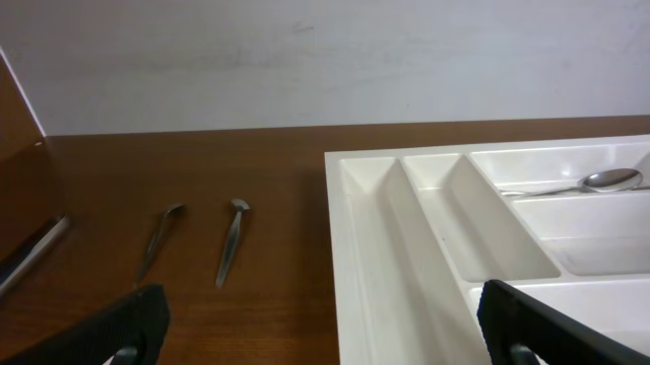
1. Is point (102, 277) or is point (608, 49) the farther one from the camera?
point (608, 49)
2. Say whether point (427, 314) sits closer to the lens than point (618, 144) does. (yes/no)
yes
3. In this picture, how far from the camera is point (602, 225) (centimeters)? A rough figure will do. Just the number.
34
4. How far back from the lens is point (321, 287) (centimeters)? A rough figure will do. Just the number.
31
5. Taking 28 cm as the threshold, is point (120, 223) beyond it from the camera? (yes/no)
yes
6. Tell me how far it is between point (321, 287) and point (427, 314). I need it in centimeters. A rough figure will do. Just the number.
10
